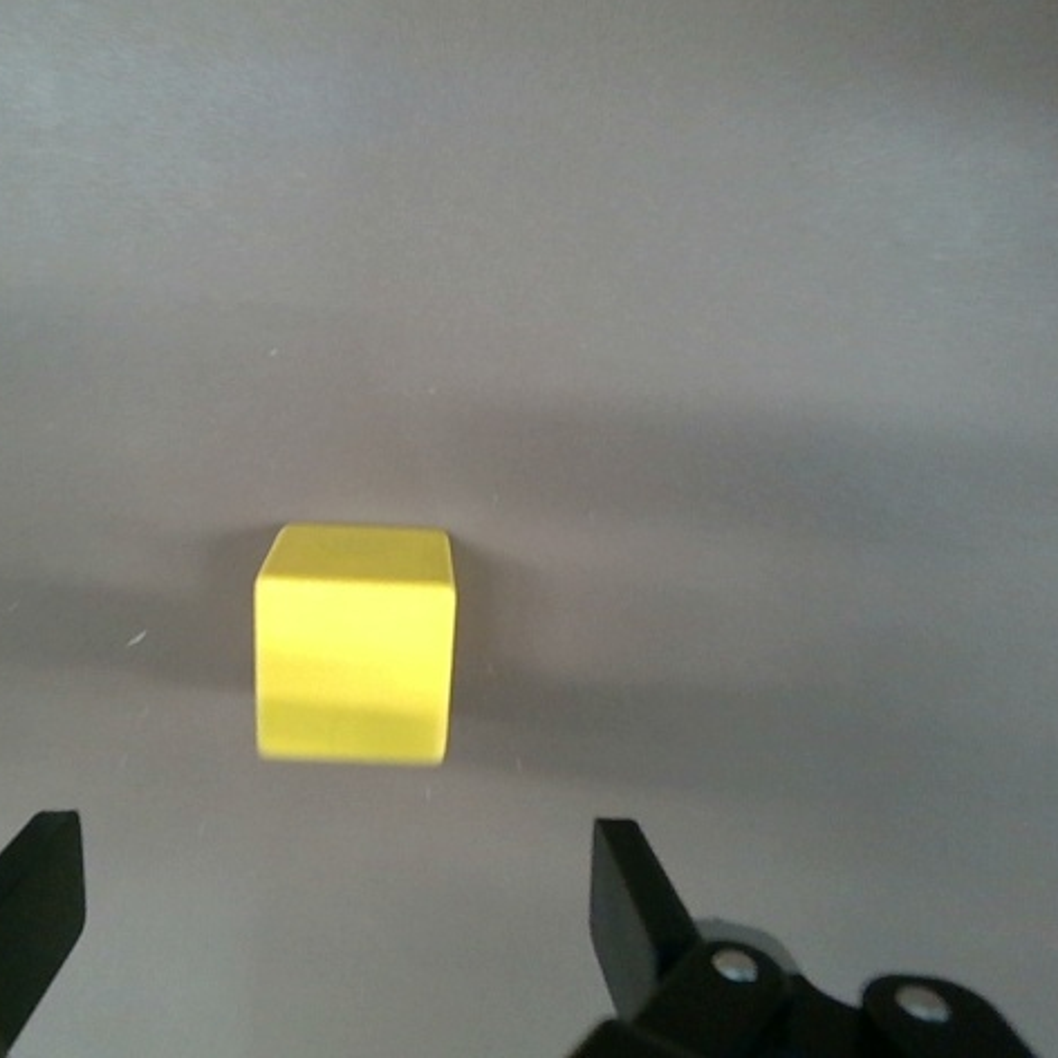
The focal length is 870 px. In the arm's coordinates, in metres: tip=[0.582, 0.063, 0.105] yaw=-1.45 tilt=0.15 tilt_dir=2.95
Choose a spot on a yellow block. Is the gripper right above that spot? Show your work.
Yellow block: pixel (355, 599)
Where the gripper would land: (368, 699)
Offset right in the picture ≈ -0.003 m
Offset up in the picture ≈ 0.028 m
Picture right, in the arm's axes = (cos(yaw), sin(yaw)) = (cos(-1.45), sin(-1.45)) = (0.121, -0.993)
Picture up, in the arm's axes = (-sin(yaw), cos(yaw)) = (0.993, 0.121)
Move = offset right × picture right + offset up × picture up = -0.003 × (0.121, -0.993) + 0.028 × (0.993, 0.121) = (0.027, 0.006) m
Goal = tip + move = (0.582, 0.063) + (0.027, 0.006) = (0.609, 0.069) m
Distance to move = √(0.027² + 0.006²) = 0.028 m
Lined up (within 0.02 m)? 0.028 ≥ 0.02, so no
